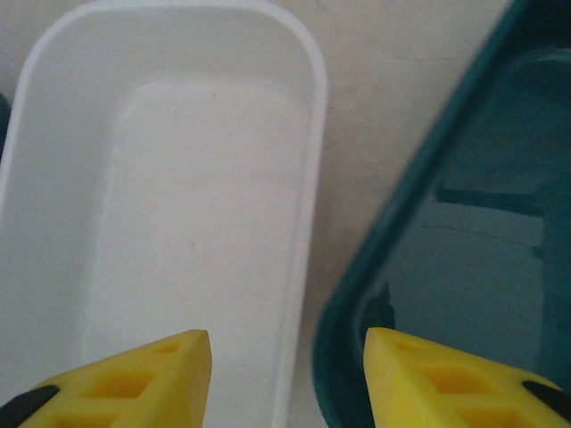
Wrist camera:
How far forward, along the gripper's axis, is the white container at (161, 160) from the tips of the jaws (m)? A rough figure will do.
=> 0.15 m
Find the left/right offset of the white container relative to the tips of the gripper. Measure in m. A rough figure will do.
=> left 0.08 m
